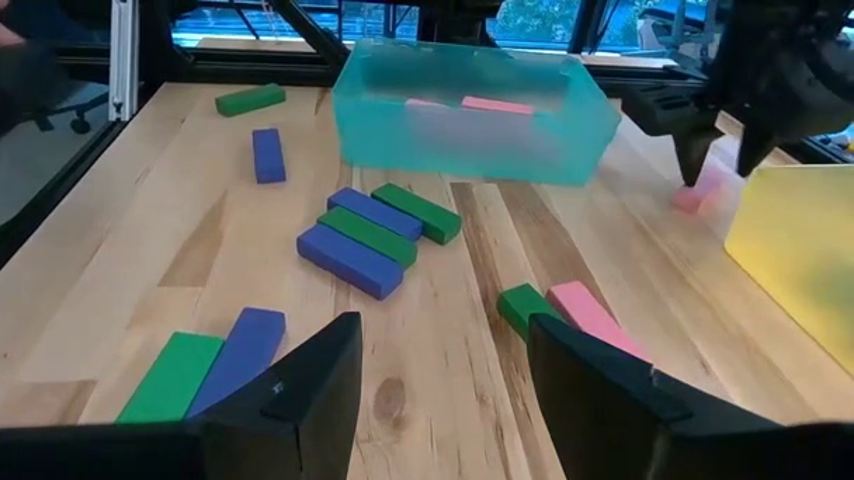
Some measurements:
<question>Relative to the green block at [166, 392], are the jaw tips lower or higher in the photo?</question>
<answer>higher</answer>
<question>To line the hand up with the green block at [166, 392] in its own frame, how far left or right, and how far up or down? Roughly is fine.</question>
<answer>5 inches to the left, 3 inches down</answer>
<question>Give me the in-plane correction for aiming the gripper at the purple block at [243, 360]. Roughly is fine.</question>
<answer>4 inches to the left, 3 inches down</answer>
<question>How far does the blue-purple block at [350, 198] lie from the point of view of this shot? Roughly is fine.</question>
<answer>14 inches</answer>
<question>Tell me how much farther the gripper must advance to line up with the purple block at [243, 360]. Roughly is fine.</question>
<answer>4 inches</answer>
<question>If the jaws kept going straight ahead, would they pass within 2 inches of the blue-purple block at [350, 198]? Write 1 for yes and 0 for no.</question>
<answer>0</answer>
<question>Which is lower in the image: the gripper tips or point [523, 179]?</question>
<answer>the gripper tips</answer>
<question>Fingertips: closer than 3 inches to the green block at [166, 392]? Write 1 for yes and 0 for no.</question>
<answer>0</answer>
